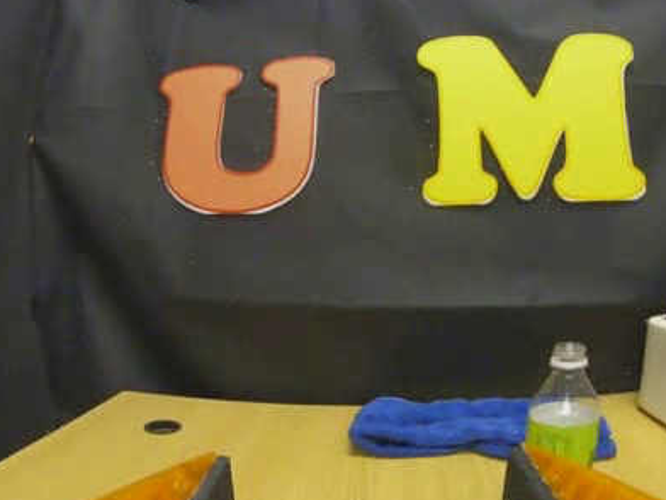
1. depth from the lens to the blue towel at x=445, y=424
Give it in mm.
around 641 millimetres
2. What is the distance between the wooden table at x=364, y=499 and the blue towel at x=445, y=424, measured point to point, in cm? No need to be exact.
around 18 centimetres
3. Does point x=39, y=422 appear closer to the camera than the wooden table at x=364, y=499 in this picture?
no
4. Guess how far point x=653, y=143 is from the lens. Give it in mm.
around 716 millimetres
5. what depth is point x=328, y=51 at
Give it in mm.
around 861 millimetres
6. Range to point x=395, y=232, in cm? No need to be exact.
around 81 centimetres
